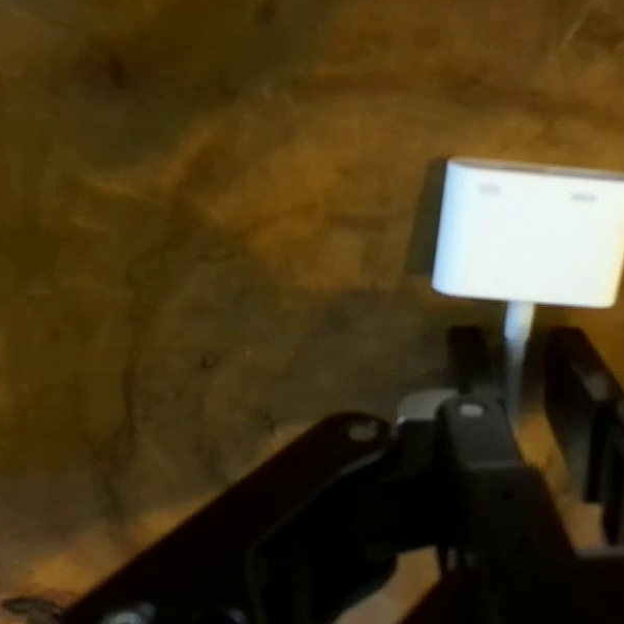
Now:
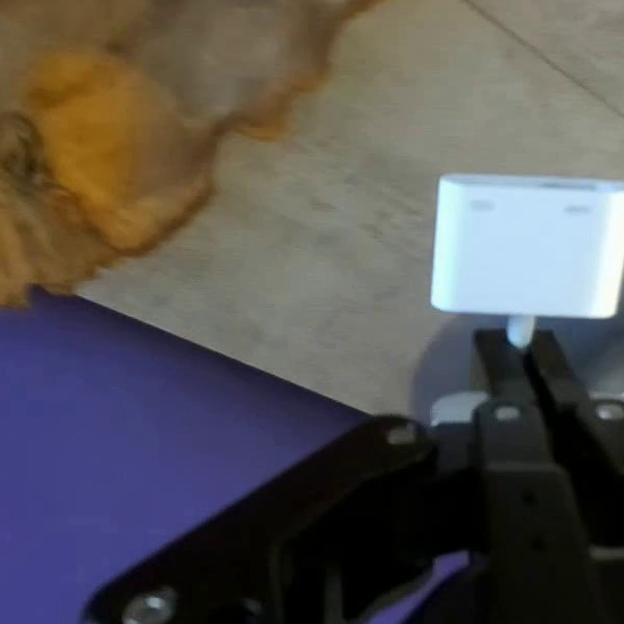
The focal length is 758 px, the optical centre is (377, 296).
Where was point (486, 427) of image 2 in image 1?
on the gripper
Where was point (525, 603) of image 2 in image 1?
on the gripper
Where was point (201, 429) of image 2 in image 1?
out of view
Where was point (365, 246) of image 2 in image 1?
out of view
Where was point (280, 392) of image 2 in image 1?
out of view
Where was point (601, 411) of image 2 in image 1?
on the gripper
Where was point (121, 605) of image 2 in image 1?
on the gripper
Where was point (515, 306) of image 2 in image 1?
moved
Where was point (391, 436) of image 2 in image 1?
on the gripper
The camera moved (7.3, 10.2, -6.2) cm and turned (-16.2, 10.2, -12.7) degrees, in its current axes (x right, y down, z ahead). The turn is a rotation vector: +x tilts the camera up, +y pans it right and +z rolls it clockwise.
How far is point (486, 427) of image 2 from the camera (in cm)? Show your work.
Match in image 1: it moves with the camera, so can't triangulate
Depth by eye ≈ 12.4 cm
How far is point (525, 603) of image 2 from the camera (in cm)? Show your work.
Match in image 1: it moves with the camera, so can't triangulate
Depth by eye ≈ 7.7 cm
